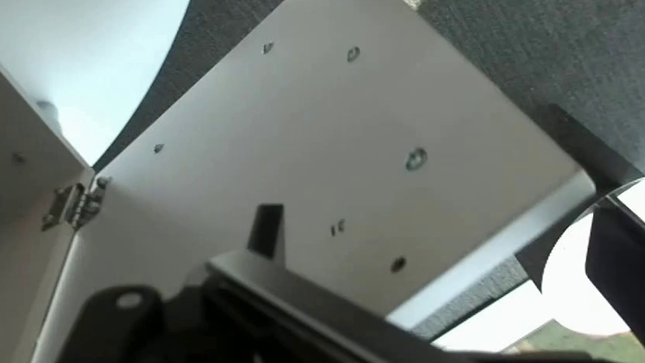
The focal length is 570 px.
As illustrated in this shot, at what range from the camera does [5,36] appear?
430 millimetres

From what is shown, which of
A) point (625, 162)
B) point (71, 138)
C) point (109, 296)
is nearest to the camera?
point (109, 296)

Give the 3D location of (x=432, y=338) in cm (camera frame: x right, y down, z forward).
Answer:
(34.3, 48.8, 180.6)

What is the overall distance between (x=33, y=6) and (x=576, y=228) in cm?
115.8

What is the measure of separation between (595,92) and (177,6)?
1259 millimetres

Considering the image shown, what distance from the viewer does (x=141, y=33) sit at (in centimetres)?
44.7

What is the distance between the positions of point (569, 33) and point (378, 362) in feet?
4.62

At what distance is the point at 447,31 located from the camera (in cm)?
126.4

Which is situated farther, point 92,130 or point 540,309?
point 540,309

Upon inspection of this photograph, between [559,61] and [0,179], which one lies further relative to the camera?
[559,61]

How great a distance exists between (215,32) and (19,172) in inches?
32.37

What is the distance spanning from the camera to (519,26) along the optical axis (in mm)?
1283

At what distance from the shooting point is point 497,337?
1.83 metres

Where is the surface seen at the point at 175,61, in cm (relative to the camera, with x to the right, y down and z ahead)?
(-31.3, -25.5, 120.3)

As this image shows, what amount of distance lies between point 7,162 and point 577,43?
4.185 ft

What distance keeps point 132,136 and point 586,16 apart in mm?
1075

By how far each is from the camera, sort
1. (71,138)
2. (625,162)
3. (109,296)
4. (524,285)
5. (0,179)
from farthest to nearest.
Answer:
1. (524,285)
2. (625,162)
3. (71,138)
4. (0,179)
5. (109,296)

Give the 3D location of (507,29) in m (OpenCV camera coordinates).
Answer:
(0.425, -0.348, 1.283)

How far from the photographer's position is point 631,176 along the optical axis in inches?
48.06

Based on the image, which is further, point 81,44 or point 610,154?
point 610,154

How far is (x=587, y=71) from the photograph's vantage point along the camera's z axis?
1.37m

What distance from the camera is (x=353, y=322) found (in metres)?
0.09

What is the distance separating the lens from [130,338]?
91 millimetres
